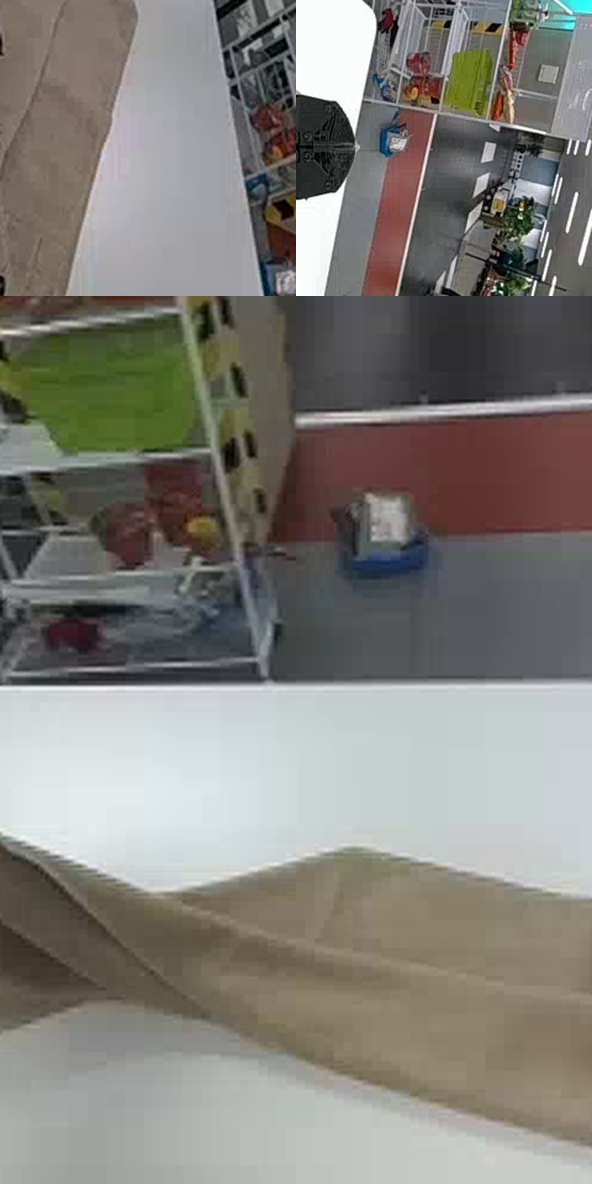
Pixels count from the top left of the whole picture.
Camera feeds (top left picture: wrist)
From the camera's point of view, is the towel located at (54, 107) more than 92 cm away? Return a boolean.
false
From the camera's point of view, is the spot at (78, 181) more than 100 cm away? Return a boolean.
false
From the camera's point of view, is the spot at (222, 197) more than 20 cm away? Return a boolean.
true
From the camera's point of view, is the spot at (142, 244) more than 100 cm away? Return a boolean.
false
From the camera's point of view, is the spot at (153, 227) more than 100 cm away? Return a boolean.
false
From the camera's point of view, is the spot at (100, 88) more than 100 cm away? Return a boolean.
false
